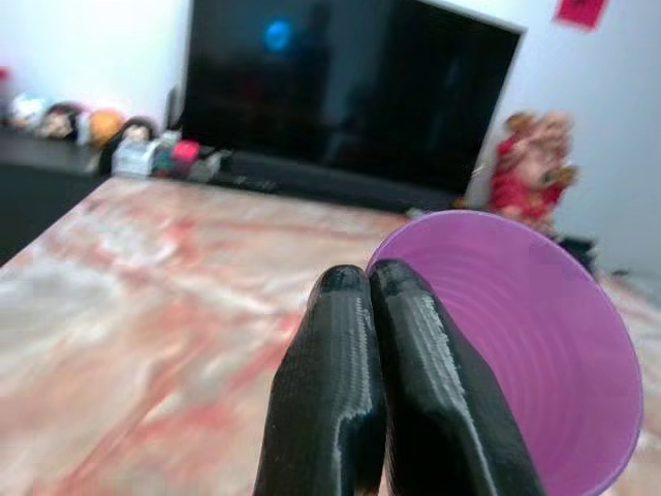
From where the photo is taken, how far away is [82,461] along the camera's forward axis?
8.68 inches

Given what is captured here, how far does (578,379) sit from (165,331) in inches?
11.66

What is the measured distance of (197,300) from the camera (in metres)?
0.386

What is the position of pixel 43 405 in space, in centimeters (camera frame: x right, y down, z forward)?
(-16.8, 9.2, 24.6)

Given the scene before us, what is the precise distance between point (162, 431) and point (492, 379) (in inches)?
9.46

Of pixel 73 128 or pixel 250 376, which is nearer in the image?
pixel 250 376

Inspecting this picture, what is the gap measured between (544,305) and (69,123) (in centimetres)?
148.1

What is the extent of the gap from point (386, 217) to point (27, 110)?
114.4 centimetres

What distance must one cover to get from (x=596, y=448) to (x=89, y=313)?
345 mm

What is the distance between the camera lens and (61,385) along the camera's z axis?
10.32 inches

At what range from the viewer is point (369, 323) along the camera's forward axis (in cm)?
6.9

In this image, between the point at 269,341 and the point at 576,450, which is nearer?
the point at 576,450

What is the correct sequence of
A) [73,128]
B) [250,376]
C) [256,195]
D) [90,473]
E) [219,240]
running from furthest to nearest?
[73,128] → [256,195] → [219,240] → [250,376] → [90,473]

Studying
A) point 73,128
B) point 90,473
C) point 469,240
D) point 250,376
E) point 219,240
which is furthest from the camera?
point 73,128

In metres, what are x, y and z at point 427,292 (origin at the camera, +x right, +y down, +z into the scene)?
(0.017, 0.008, 0.078)

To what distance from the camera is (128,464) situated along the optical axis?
0.224 meters

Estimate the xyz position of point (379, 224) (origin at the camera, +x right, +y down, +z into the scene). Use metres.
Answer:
(0.086, -0.043, 0.779)

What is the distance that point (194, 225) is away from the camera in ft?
1.800

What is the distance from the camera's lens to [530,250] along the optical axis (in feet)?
0.442

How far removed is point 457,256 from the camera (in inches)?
5.58

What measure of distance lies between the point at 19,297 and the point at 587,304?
1.260 ft

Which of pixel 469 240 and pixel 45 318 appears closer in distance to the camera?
pixel 469 240

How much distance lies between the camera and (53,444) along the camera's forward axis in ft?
0.739
